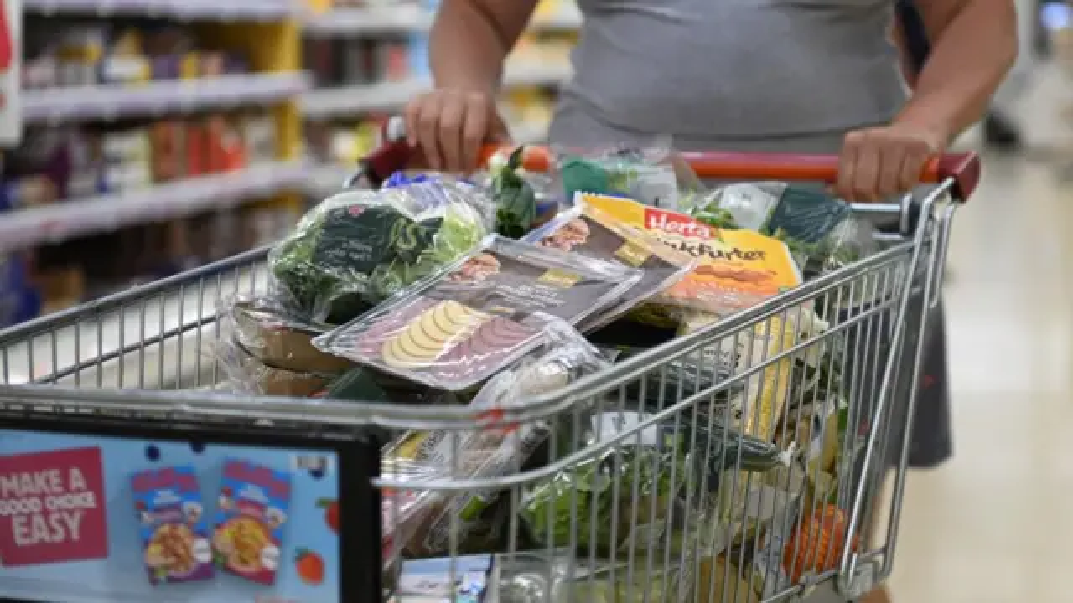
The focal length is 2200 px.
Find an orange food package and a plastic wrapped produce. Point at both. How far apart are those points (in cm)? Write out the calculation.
Orange food package: pixel (715, 255), depth ≈ 189.3 cm
Plastic wrapped produce: pixel (490, 439), depth ≈ 156.1 cm
Offset in the image plane ≈ 23.2 cm
Depth offset = 189.3 − 156.1 = 33.2 cm
Distance = √(offset in the image plane² + depth offset²) = √(23.2² + 33.2²) = 40.5 cm
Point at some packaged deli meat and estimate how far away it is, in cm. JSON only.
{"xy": [478, 312], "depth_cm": 171.4}
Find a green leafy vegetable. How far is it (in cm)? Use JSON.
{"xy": [371, 247], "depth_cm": 183.5}
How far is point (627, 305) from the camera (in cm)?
172.5
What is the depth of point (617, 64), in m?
2.404
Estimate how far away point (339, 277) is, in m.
1.812
